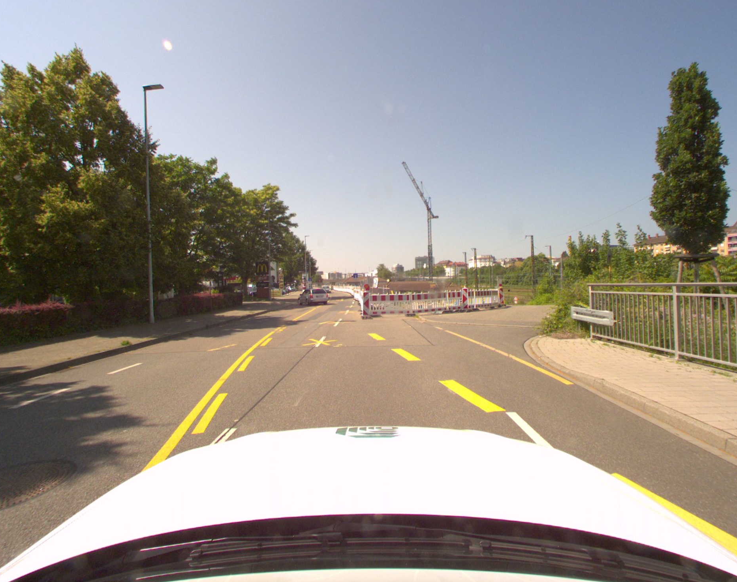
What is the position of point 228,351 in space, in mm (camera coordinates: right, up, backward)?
(-3418, -1440, -9255)

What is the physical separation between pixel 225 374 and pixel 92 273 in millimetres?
10345

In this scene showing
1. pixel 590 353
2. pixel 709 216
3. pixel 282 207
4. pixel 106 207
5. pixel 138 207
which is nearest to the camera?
pixel 590 353

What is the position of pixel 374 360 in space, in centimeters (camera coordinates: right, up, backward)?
(9, -133, -745)

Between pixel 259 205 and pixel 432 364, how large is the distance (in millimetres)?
40294

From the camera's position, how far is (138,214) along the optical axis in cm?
1587

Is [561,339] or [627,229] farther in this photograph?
[627,229]

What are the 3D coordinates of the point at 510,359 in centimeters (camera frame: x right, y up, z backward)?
(263, -127, -722)

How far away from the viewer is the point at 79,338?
454 inches

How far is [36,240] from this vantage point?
1248 centimetres

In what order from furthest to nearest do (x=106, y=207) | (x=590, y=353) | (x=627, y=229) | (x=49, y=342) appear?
(x=627, y=229) > (x=106, y=207) > (x=49, y=342) > (x=590, y=353)

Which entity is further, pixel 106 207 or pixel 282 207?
pixel 282 207

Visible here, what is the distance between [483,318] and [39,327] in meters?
14.7

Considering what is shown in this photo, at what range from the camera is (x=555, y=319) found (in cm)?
1053

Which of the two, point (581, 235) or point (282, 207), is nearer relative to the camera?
point (581, 235)

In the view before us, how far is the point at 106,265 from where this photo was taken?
1339 cm

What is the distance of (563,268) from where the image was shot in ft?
97.7

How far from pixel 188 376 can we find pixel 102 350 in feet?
14.6

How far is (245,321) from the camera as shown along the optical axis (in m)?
18.2

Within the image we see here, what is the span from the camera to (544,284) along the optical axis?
4187 centimetres

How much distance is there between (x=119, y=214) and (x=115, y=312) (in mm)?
3911

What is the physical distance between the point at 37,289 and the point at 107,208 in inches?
150

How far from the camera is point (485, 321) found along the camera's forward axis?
13.8 meters
